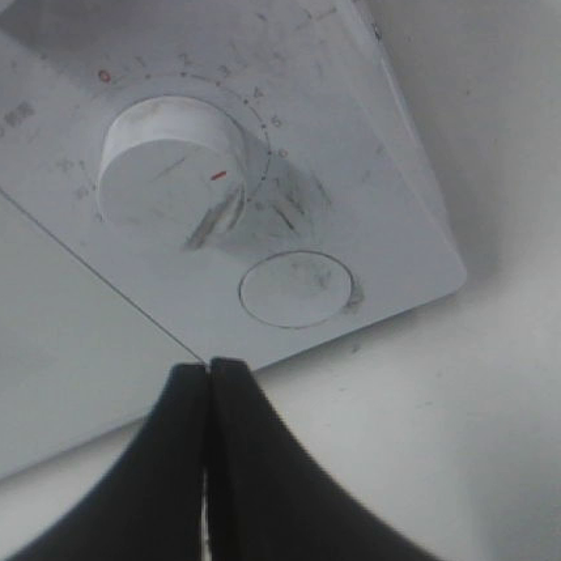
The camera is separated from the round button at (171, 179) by 154mm.
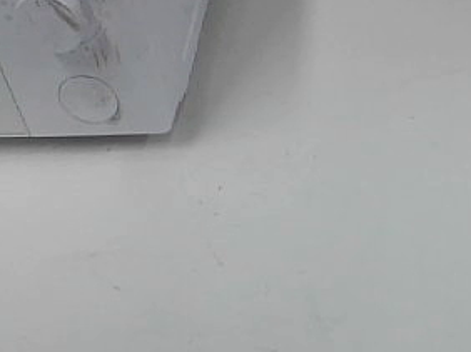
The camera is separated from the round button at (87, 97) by 513mm.
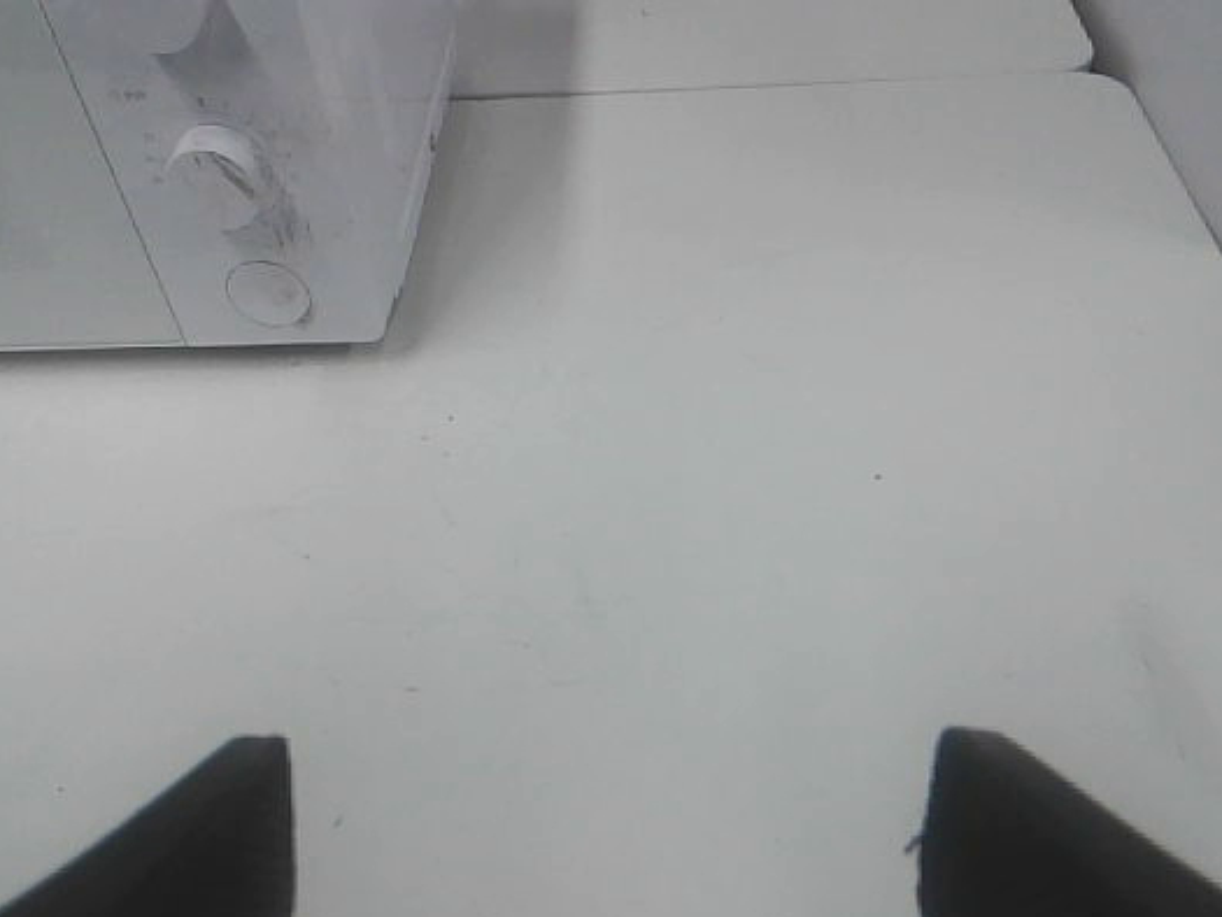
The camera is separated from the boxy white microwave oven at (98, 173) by 472mm.
